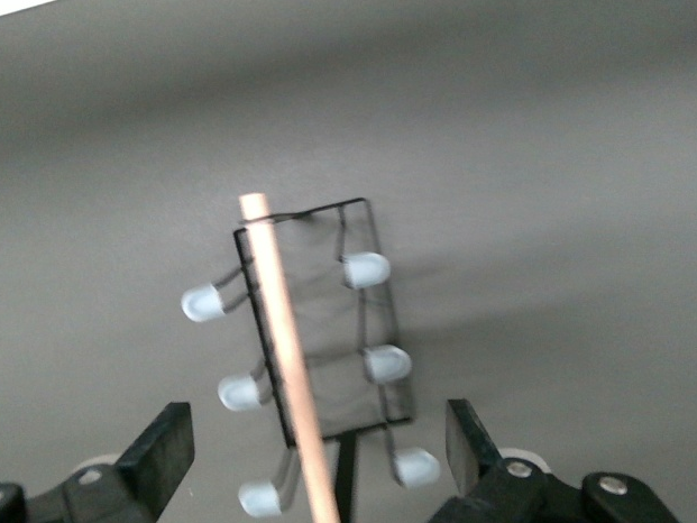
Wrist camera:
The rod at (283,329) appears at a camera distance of 26.7 centimetres.
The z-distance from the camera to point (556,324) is 42.7 centimetres.
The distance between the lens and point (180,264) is 43.6 centimetres.
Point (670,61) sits 40.1 centimetres from the camera.
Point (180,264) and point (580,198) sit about 39.8 centimetres from each other.
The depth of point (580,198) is 41.5 centimetres.
